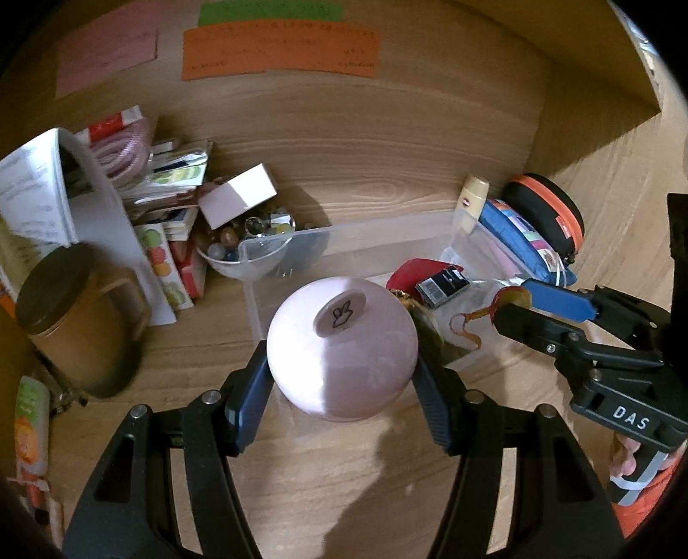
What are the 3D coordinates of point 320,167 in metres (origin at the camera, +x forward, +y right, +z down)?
(0.298, -0.027, -0.133)

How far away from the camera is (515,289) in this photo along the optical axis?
13.0 cm

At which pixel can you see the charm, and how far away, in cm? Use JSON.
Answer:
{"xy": [510, 296], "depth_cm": 12.9}

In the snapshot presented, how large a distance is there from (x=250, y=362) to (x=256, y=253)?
14.6cm

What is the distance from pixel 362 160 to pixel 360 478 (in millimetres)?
330

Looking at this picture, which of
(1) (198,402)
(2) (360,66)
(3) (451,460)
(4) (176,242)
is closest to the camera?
(1) (198,402)

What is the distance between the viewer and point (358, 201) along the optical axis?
345 mm

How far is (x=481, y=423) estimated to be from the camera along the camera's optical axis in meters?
0.061

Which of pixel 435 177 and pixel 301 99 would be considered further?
pixel 435 177

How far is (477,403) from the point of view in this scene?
2.76 inches

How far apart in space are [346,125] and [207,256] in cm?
20.8

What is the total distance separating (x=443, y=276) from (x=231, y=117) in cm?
26.8

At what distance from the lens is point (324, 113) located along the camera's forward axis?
0.253 metres

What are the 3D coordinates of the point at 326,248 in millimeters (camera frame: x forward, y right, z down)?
(253, -16, -29)

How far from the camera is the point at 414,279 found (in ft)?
0.803

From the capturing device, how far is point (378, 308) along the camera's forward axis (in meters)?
0.101

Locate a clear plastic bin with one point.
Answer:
(293,245)

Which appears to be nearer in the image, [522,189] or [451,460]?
[451,460]

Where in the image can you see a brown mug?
(73, 318)

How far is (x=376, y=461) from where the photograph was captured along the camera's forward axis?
6.42 inches
